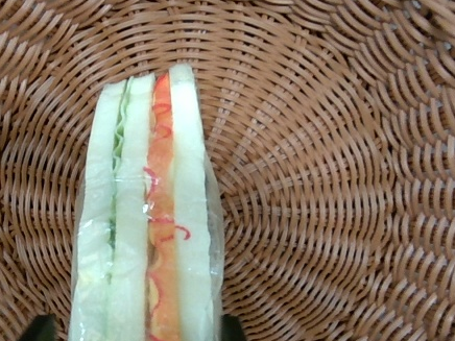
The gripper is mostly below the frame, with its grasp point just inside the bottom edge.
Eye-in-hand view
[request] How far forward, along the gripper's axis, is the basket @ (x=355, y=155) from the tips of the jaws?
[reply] Around 57 millimeters to go.
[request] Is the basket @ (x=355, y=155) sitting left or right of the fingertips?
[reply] right
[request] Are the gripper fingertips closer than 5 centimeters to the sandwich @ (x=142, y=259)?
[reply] Yes.
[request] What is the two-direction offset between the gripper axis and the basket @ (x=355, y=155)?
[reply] The gripper should go 109 millimeters right and 68 millimeters up.
